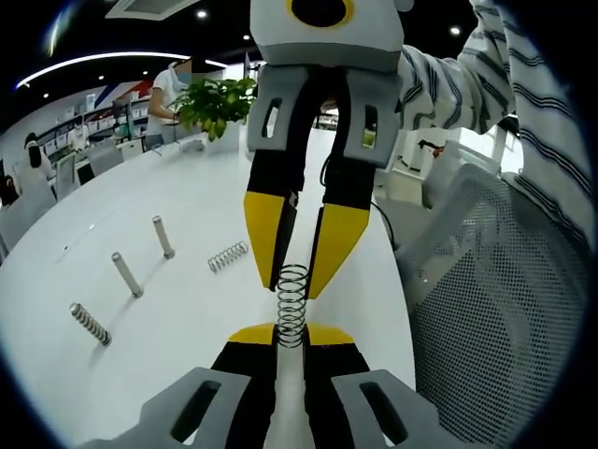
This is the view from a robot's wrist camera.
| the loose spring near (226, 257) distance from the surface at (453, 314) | 276 mm |
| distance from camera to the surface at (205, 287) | 193 mm |
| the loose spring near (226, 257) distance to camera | 226 mm |
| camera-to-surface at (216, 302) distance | 180 mm |
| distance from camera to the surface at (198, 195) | 375 mm |
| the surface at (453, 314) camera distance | 153 mm |
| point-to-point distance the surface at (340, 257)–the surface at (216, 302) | 149 mm |
